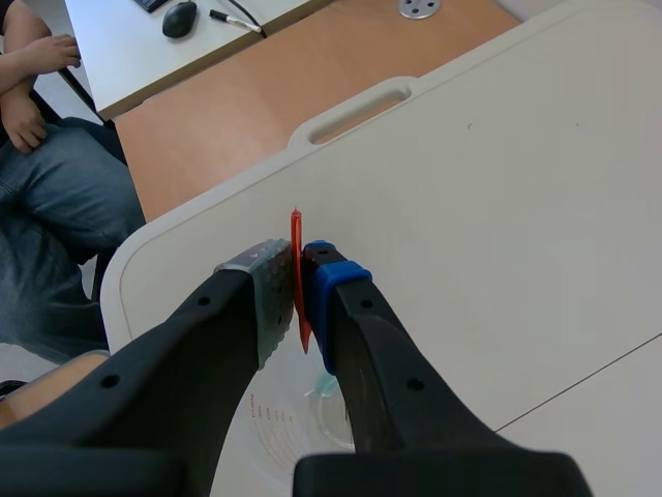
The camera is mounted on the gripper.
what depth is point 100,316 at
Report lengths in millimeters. 1005
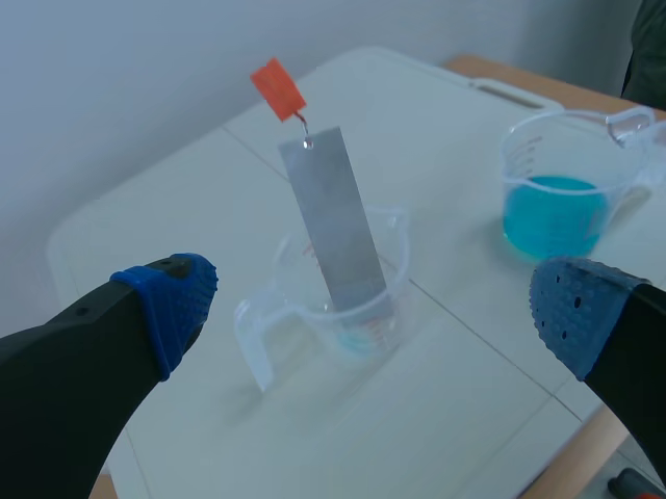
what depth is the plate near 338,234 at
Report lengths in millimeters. 294
